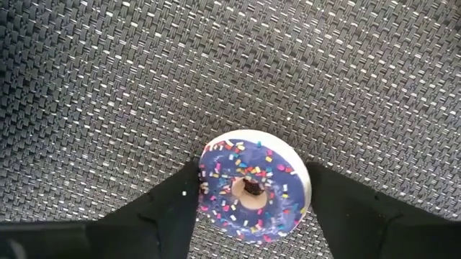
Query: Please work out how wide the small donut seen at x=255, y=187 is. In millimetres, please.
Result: 43mm
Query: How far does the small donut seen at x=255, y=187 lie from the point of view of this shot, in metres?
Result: 0.096m
